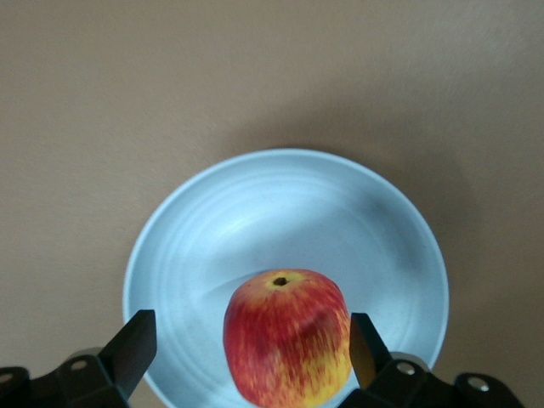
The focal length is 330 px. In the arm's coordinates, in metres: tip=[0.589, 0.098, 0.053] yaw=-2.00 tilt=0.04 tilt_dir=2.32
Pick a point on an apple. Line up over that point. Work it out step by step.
Apple: at (288, 336)
Going straight down, the gripper lands at: (254, 332)
Gap right in the picture: about 0.017 m
Gap up in the picture: about 0.003 m
Picture right, in the arm's axes = (cos(yaw), sin(yaw)) = (cos(-2.00), sin(-2.00)) = (-0.416, -0.909)
Picture up, in the arm's axes = (-sin(yaw), cos(yaw)) = (0.909, -0.416)
Move = gap right * picture right + gap up * picture up = 0.017 * (-0.416, -0.909) + 0.003 * (0.909, -0.416) = (-0.004, -0.017) m
Goal = tip + move = (0.589, 0.098) + (-0.004, -0.017) = (0.585, 0.081) m
Distance to move = sqrt((-0.004)^2 + (-0.017)^2) = 0.017 m
Lined up to begin with (within 0.02 m)? 0.017 < 0.02, so yes
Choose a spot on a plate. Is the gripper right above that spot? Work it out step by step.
Plate: at (280, 213)
Going straight down, the gripper lands at: (254, 332)
Gap right in the picture: about 0.015 m
Gap up in the picture: about 0.052 m
Picture right, in the arm's axes = (cos(yaw), sin(yaw)) = (cos(-2.00), sin(-2.00)) = (-0.416, -0.909)
Picture up, in the arm's axes = (-sin(yaw), cos(yaw)) = (0.909, -0.416)
Move = gap right * picture right + gap up * picture up = 0.015 * (-0.416, -0.909) + 0.052 * (0.909, -0.416) = (0.041, -0.035) m
Goal = tip + move = (0.589, 0.098) + (0.041, -0.035) = (0.630, 0.063) m
Distance to move = sqrt(0.041^2 + (-0.035)^2) = 0.054 m
Lined up (within 0.02 m)? 0.054 >= 0.02, so no
